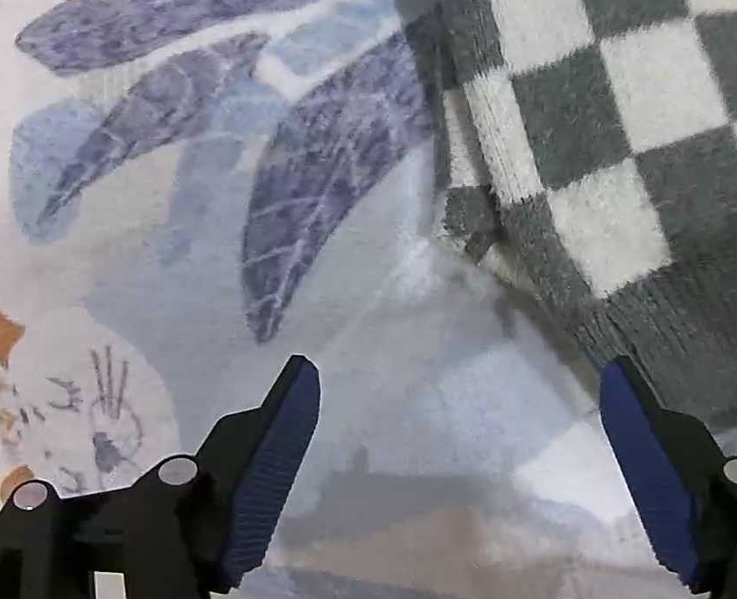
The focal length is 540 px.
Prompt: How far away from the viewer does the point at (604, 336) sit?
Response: 205 mm.

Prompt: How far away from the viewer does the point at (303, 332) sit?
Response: 271 mm.

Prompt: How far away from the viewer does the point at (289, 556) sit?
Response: 288 mm.

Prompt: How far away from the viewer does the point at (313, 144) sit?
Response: 260 mm.

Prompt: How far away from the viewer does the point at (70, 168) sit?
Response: 288 mm.

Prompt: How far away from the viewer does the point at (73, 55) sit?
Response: 282 mm.

